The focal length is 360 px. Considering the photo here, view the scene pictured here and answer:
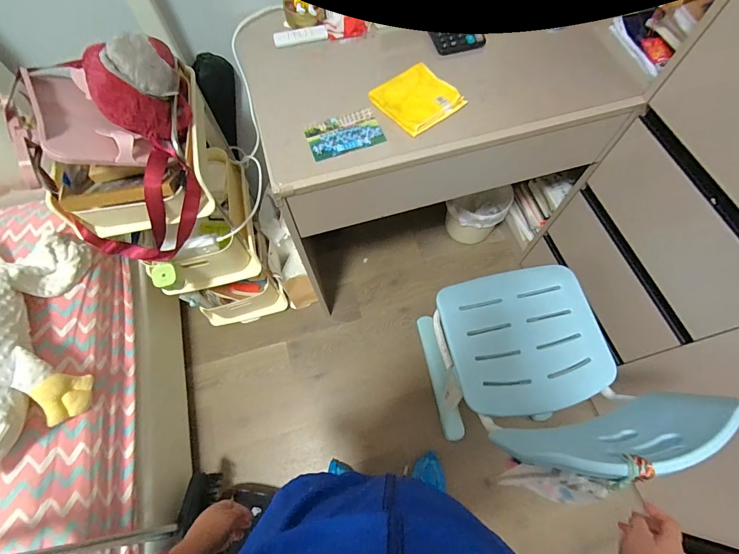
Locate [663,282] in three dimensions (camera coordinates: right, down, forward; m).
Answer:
(0.688, 0.014, 0.853)

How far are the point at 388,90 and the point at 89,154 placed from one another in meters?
0.60

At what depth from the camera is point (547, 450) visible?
610 mm

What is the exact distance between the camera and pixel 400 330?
1353mm

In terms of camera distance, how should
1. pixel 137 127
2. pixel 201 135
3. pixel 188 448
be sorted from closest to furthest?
pixel 137 127 → pixel 201 135 → pixel 188 448

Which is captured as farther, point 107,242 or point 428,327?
point 428,327

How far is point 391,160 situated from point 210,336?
3.311 ft

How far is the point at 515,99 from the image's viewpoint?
778 millimetres

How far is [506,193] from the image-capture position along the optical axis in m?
1.34

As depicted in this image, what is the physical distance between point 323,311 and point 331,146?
75.7 centimetres

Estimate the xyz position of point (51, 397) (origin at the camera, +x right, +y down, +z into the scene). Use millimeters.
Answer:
(-683, 259, 782)

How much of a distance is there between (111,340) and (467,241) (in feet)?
4.03

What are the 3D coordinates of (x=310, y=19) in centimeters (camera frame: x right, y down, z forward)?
(-14.1, -61.2, 86.4)

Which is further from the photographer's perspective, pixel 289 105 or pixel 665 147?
pixel 289 105

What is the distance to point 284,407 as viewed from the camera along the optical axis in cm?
127.9

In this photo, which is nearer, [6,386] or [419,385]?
[6,386]

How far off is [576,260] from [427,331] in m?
0.53

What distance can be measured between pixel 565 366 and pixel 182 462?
1.12 metres

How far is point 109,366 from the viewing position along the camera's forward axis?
93.4 cm

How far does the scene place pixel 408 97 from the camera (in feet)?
2.50

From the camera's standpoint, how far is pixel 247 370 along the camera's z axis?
133.0 cm

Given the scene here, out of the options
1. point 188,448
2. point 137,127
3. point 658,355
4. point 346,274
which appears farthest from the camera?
point 346,274

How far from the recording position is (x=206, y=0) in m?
0.92
